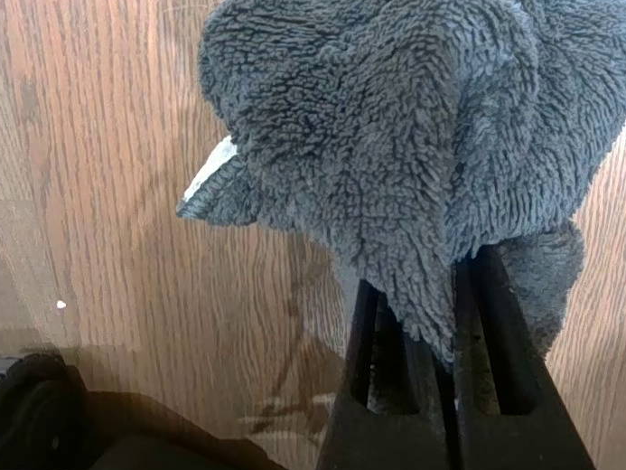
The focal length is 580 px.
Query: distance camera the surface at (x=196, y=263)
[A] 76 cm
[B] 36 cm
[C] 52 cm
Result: C
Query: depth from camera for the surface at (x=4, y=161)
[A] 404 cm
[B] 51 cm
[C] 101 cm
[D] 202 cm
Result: B
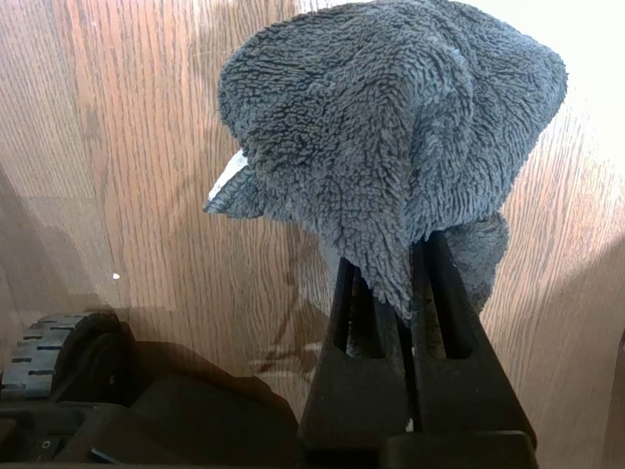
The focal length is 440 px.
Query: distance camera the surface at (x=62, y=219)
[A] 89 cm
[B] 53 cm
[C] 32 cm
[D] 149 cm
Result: B
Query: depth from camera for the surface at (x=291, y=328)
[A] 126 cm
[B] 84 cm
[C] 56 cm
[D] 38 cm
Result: C
